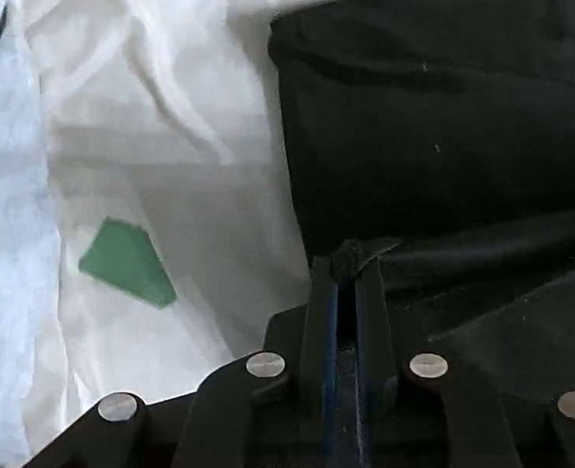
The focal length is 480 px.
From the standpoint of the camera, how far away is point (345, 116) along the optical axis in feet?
0.792

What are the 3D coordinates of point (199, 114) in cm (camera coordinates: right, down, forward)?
(-4.5, -5.8, 22.8)

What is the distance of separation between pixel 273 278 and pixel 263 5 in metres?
0.140

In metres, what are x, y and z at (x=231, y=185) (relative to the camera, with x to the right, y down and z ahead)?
(-0.028, -0.024, 0.233)

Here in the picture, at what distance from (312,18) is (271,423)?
0.690 feet

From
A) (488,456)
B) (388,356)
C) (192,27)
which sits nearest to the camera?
(488,456)

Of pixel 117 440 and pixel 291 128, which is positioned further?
pixel 291 128

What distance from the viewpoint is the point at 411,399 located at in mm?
78

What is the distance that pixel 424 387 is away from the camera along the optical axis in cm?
7.6

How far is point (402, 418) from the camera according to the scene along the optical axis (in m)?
0.076

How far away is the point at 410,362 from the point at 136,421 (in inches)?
1.91

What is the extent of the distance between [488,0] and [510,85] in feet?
0.189

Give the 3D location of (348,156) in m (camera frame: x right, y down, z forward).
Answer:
(0.031, -0.040, 0.244)

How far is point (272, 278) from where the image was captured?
0.239 m

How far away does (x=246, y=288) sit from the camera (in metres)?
0.237

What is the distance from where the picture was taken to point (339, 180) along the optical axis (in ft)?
0.795

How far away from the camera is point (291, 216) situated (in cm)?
24.0

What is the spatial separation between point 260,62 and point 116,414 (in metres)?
0.197

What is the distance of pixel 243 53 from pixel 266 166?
2.31 inches

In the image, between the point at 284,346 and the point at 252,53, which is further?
the point at 252,53

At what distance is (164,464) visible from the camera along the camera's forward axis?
0.240 ft

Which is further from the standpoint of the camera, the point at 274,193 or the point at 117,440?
the point at 274,193

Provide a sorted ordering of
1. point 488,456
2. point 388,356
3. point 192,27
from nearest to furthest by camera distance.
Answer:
point 488,456 → point 388,356 → point 192,27
